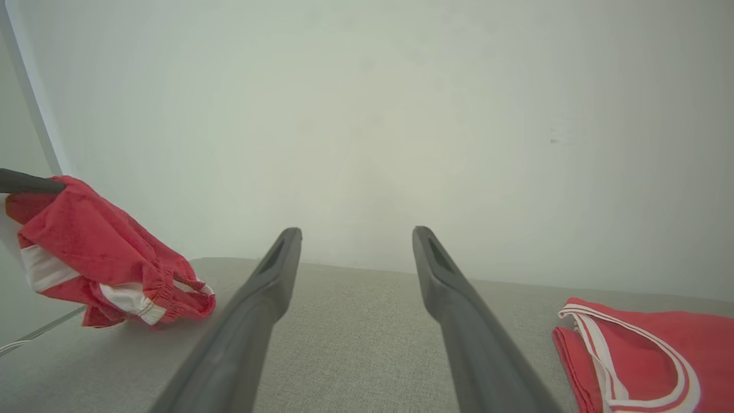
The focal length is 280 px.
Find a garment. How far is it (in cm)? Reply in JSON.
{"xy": [97, 258], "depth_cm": 27.6}
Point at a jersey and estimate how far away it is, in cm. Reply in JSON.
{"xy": [647, 355], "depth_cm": 21.5}
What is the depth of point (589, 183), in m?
0.442
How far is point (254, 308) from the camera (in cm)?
7.5
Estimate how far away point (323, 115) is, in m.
0.561
